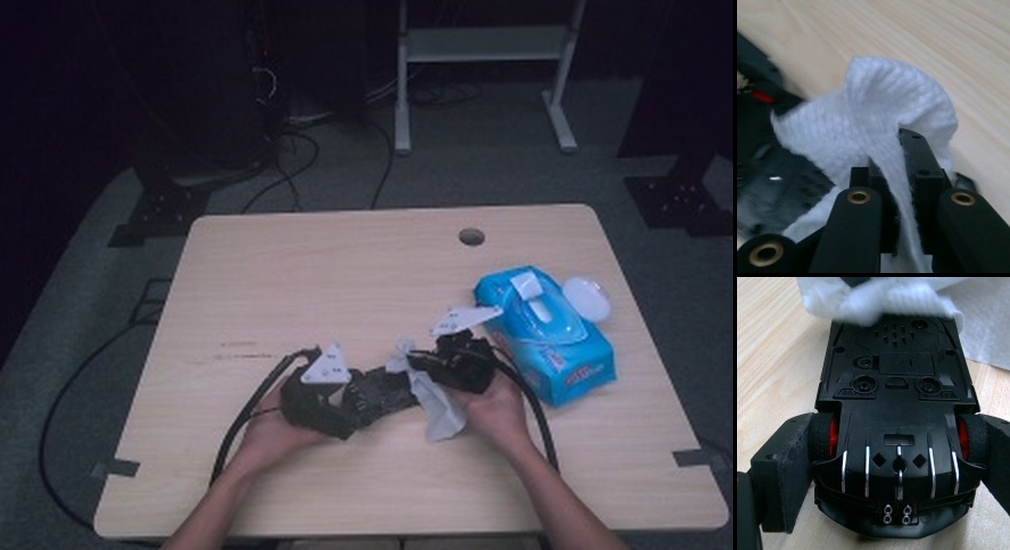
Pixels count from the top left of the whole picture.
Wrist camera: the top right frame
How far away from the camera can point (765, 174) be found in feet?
0.394

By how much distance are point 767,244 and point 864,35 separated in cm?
19.1

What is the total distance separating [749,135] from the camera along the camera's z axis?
0.426 ft

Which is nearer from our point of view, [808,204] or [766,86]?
[808,204]

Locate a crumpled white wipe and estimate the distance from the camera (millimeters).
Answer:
[877, 124], 95 millimeters

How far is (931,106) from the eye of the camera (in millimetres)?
98

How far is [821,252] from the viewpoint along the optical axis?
0.052 m

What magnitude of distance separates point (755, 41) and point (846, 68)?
0.084 meters

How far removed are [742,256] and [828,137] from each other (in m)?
0.052

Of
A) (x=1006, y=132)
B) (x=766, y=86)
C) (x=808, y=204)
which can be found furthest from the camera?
(x=1006, y=132)

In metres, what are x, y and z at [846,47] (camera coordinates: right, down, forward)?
(-0.021, -0.067, 0.213)

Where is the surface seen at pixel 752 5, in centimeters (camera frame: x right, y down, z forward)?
(-11.1, -12.0, 25.4)

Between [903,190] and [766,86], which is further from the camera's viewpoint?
[766,86]

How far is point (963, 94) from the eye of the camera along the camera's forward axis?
18.1cm

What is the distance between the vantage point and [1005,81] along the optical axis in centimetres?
18.4

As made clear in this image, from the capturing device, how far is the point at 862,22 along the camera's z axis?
0.748 feet

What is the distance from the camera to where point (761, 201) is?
4.48 inches

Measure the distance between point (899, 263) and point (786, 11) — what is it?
0.237m
